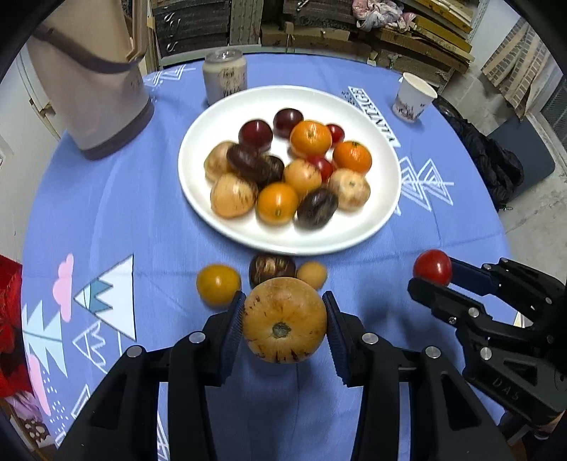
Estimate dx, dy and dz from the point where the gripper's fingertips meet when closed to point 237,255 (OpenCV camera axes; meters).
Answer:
(-0.044, -0.021, 0.075)

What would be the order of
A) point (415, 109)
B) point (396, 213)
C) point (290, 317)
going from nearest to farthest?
point (290, 317)
point (396, 213)
point (415, 109)

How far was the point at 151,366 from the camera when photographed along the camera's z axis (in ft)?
0.204

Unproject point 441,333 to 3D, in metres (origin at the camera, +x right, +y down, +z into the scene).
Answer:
(0.187, 0.109, 0.194)

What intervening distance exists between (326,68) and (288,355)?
514mm

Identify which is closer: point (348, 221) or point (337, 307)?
point (337, 307)

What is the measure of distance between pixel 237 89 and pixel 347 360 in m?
0.332

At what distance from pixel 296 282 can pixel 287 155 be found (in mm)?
190

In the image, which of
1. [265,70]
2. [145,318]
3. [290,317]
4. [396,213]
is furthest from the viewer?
[265,70]

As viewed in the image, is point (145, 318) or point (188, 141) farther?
point (188, 141)

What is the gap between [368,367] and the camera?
6.5cm

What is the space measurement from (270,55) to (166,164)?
0.369 metres

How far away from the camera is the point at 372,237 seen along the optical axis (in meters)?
0.227

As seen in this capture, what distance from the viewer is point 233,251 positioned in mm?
206

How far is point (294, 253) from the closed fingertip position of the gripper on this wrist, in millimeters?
52

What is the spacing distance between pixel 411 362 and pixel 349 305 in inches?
5.37

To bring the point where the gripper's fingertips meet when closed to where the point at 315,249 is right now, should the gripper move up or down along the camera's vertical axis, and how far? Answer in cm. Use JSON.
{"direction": "up", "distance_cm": 2.8}

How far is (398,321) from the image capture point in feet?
0.646

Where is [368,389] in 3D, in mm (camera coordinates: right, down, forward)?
(26, 46, 53)

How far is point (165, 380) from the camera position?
0.064 metres

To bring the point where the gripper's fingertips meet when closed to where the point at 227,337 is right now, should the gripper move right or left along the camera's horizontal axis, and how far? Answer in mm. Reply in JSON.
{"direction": "left", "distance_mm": 23}

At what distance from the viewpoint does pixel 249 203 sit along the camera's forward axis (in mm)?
186

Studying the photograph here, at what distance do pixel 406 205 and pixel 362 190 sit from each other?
0.093m

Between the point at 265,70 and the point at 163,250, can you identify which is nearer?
the point at 163,250

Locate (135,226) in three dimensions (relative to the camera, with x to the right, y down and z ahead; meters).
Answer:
(-0.170, -0.017, 0.206)

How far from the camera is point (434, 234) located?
0.239 metres
